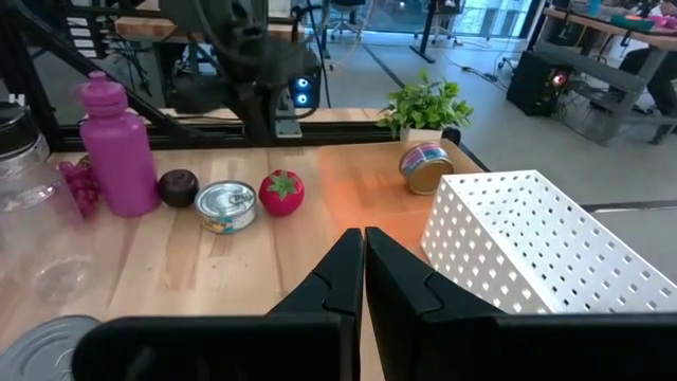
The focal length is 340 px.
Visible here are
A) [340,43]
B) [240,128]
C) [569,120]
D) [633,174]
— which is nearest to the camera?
[240,128]

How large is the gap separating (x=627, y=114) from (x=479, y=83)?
1487mm

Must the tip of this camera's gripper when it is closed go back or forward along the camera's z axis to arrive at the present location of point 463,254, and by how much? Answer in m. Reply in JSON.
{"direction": "forward", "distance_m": 0.278}

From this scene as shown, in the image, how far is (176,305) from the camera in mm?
384

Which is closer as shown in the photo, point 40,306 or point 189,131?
point 40,306

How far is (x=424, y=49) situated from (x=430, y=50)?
27.4 cm

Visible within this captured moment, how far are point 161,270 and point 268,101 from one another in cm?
24.7

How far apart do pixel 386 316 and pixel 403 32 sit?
5563 mm

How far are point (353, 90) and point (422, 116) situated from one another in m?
2.919

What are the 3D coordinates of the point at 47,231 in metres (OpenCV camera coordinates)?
(-0.277, 0.042, 0.325)

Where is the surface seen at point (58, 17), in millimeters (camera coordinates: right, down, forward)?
(-1127, -690, 1381)

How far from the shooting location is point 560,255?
42.3 cm

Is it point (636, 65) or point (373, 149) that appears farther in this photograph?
point (636, 65)

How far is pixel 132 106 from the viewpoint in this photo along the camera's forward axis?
22.95 inches

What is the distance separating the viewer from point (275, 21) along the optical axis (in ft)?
5.064

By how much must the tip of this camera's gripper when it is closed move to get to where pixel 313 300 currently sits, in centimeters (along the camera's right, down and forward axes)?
(-1.5, 0.2, -4.6)

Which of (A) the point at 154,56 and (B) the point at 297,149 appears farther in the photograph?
(A) the point at 154,56

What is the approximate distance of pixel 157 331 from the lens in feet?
0.114

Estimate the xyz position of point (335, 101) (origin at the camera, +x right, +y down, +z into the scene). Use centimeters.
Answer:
(-0.7, -79.1, 314.6)

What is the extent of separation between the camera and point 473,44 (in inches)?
202.97

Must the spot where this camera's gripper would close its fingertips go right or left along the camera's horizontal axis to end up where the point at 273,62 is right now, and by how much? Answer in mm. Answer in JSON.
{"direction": "left", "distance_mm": 79}

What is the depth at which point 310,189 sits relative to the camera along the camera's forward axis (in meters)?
0.583

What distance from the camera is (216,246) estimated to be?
462mm

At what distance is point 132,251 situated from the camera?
440 mm

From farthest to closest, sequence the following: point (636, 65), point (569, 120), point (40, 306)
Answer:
1. point (569, 120)
2. point (636, 65)
3. point (40, 306)

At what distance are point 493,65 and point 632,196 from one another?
2779 millimetres

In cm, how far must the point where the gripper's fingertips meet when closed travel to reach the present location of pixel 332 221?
41.5
